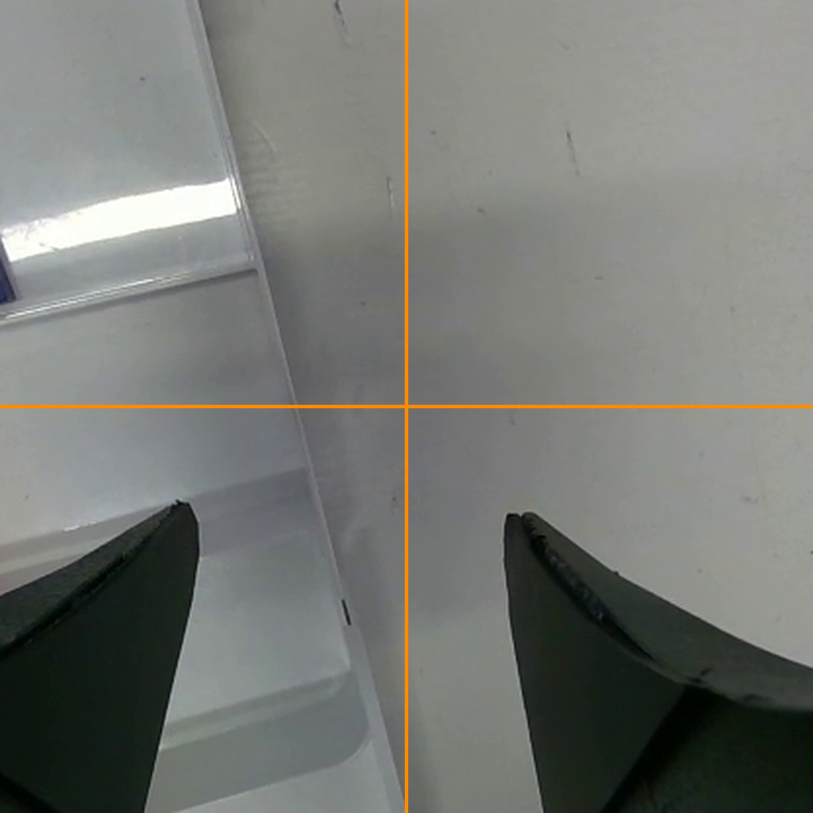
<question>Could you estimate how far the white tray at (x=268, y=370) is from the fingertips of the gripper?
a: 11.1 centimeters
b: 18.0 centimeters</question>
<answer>a</answer>
